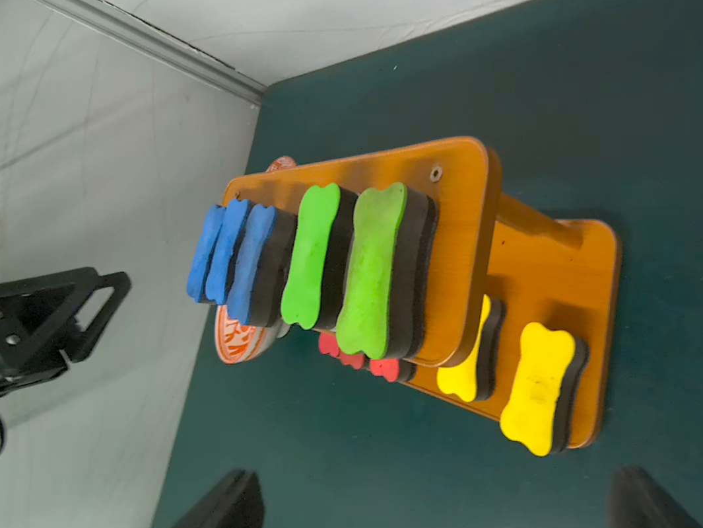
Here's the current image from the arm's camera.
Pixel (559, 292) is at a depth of 0.29 m.
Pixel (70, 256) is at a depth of 0.71 m.
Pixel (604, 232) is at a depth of 0.27 m.
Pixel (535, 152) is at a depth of 0.33 m.
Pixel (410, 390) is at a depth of 0.38 m.
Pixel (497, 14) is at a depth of 0.41 m.
